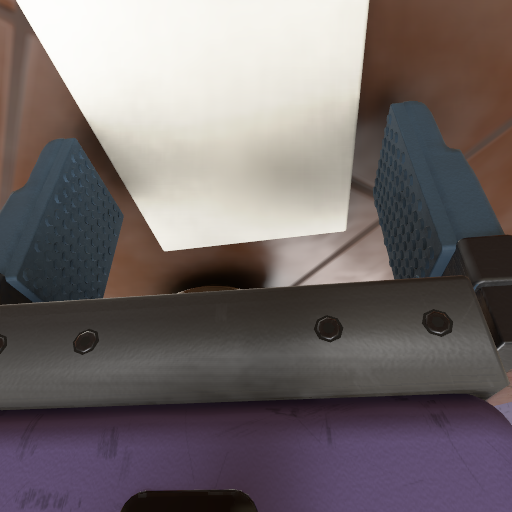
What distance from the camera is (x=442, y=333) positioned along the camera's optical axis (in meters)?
0.061

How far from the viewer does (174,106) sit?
0.120 m

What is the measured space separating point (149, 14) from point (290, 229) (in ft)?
0.334

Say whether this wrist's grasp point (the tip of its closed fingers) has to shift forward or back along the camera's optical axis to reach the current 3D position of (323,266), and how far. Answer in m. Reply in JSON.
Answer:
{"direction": "forward", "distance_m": 0.080}

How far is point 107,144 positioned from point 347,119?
0.083 metres

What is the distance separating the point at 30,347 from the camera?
68 mm

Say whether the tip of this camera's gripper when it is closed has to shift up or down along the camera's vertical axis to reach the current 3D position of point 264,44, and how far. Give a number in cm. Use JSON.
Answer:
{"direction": "up", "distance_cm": 3.0}

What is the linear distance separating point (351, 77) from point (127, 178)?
0.088 meters

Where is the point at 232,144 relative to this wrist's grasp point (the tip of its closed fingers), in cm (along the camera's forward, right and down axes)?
(0.6, -0.2, -1.0)

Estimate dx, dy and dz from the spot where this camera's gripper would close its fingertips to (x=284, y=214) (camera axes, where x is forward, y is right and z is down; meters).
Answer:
(0.038, 0.019, 0.012)

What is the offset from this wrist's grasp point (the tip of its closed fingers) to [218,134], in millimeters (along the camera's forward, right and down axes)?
(2, -6, -12)

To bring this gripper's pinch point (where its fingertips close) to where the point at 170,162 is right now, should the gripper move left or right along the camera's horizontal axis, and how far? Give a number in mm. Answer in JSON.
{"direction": "left", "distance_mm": 25}

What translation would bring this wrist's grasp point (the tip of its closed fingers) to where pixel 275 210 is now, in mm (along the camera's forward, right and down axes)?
(36, 15, 10)

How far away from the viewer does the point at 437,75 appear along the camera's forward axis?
0.118m

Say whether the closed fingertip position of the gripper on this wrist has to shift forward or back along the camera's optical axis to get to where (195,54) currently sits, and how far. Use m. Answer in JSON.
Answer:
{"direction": "back", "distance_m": 0.020}

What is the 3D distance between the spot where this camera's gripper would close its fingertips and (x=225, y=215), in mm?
40

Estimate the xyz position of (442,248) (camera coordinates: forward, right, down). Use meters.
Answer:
(0.079, 0.039, -0.002)

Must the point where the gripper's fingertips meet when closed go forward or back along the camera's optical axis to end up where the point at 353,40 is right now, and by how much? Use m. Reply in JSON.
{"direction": "back", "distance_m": 0.022}

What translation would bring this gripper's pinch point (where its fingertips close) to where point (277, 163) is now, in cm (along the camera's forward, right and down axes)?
(1.4, 1.5, -0.5)

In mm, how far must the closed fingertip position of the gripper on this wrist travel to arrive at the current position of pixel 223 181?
21
